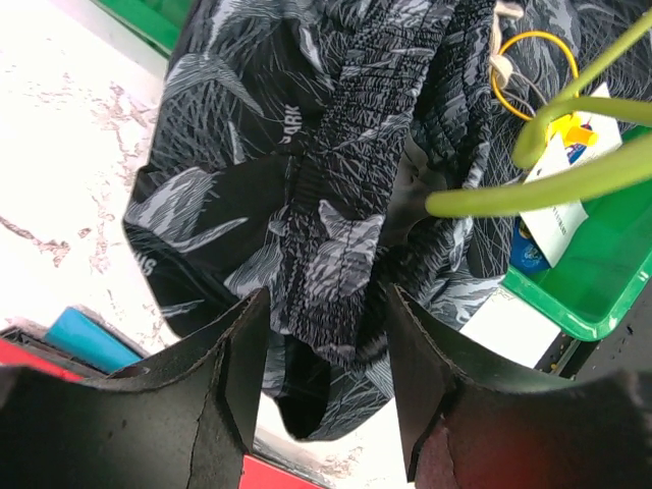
**What is the separation between the fingertips and the green plastic tray at pixel (601, 275)?
1: 128 millimetres
2: 276 millimetres
3: 188 millimetres
4: 406 millimetres**
3

**What's the sideways correction so the jaws line up with the paper tag at pixel (553, 226)?
1: left 142 millimetres
2: right 142 millimetres**
2

**How far is the paper tag at pixel (553, 226) from me, looking through this camera?
1: 250 millimetres
2: 140 millimetres**
1

